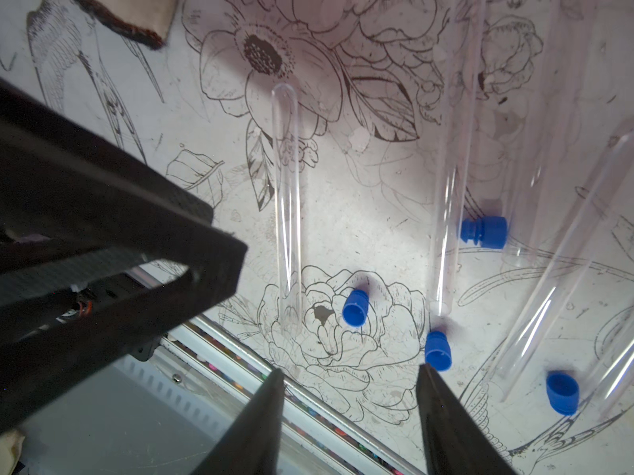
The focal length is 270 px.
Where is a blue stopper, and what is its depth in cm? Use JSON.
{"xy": [357, 302], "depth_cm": 15.9}
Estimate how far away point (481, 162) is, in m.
0.135
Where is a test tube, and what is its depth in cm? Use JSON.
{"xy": [463, 40], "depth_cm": 12.0}
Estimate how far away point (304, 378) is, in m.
0.219
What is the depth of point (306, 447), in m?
0.247
